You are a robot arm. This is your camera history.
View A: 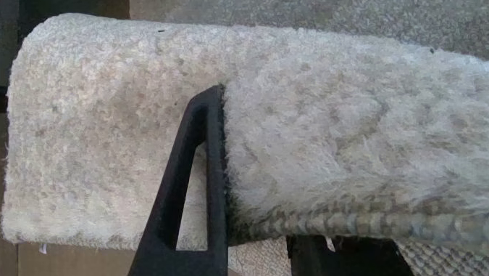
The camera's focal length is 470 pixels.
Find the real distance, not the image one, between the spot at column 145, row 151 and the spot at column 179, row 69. 2.7 centimeters.
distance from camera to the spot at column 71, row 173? 15.0 centimeters.
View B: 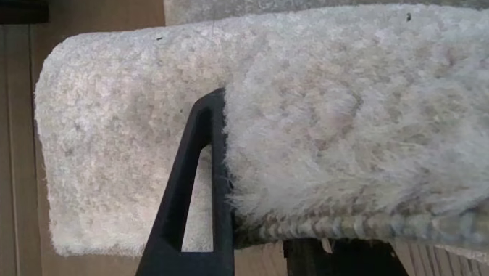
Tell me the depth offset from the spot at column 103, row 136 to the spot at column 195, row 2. 23.1 centimeters.
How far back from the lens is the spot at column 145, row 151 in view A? 14.2 centimeters.
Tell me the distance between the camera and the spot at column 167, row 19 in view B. 40.8 centimeters.
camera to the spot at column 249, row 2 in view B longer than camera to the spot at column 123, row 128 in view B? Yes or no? Yes.
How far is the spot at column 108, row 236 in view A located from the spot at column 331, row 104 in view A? 8.0 centimeters.
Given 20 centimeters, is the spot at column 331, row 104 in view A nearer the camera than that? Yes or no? Yes.
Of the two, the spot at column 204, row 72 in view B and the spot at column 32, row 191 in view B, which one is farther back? The spot at column 32, row 191 in view B.
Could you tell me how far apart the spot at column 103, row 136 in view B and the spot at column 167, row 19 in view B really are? 29.3 centimeters.
